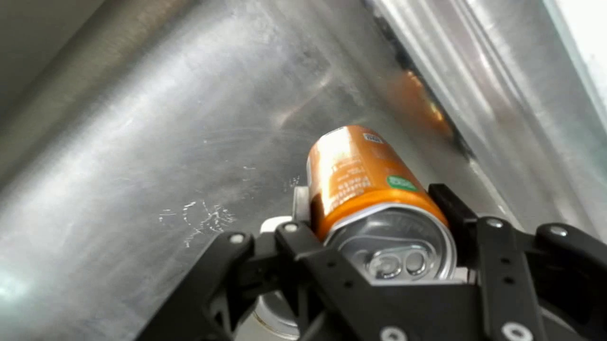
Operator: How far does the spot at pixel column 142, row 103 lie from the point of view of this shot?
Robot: About 0.254 meters
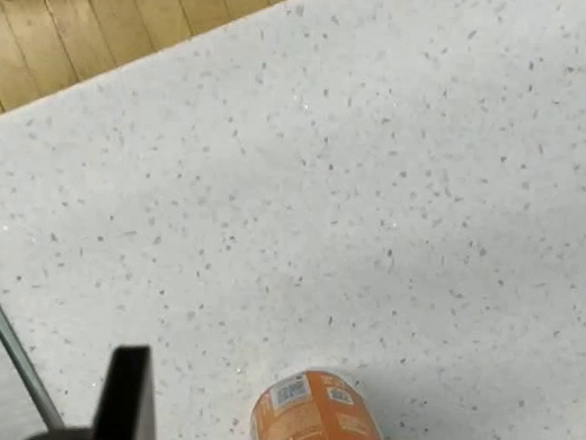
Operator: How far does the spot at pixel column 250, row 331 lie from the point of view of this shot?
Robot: About 0.367 meters
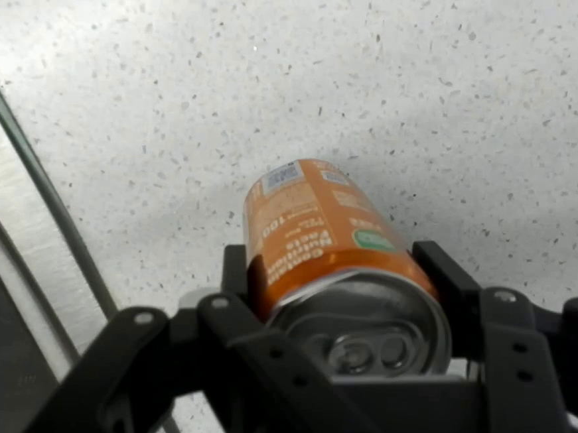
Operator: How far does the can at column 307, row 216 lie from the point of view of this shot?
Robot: About 0.154 meters
